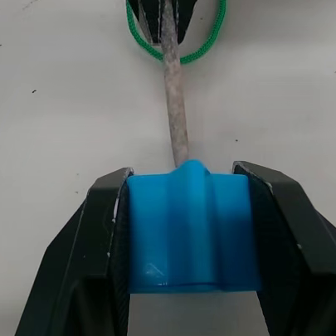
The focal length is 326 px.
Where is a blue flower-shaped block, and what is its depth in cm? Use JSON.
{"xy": [190, 229], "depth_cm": 7.3}
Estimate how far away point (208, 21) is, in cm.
12.5
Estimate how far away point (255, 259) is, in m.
0.075
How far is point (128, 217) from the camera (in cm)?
8.0
